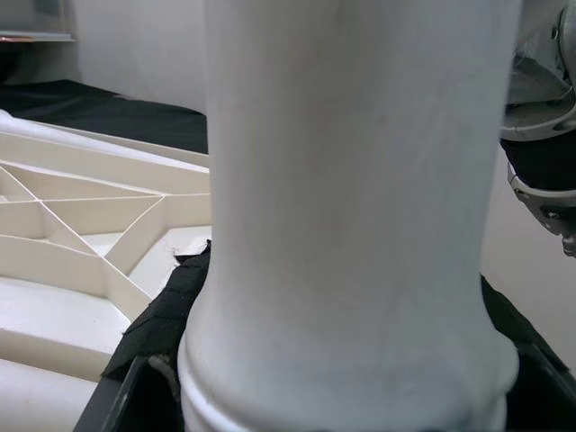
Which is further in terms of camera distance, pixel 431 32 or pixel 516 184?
pixel 516 184

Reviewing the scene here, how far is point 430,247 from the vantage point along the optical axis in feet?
0.215

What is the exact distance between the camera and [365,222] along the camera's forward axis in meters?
0.063

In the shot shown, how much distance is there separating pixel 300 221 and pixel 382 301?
0.069 ft

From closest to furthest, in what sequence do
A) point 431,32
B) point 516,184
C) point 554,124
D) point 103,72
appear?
point 431,32 < point 554,124 < point 516,184 < point 103,72

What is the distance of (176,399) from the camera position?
0.062m

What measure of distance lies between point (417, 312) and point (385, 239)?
0.016 m

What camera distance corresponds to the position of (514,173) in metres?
0.211

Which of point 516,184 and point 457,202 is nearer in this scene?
point 457,202

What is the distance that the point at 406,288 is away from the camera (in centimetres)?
6.7

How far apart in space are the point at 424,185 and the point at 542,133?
0.525ft

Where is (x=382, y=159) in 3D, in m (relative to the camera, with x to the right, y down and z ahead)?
(0.015, -0.010, 0.061)

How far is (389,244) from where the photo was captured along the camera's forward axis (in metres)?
0.064

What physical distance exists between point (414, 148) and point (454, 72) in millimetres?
14

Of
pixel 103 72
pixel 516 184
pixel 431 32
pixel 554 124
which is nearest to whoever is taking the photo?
pixel 431 32

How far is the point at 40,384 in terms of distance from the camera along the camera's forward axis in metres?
0.173

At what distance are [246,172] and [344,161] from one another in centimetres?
1.8

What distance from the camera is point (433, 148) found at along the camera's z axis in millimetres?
61

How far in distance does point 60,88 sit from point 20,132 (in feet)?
1.538

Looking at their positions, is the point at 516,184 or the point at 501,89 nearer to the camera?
the point at 501,89

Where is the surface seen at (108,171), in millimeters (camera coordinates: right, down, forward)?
(-210, -52, 417)

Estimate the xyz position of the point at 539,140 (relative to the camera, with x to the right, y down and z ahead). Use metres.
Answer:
(0.126, -0.039, 0.184)

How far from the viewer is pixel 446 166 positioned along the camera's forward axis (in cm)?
6.3
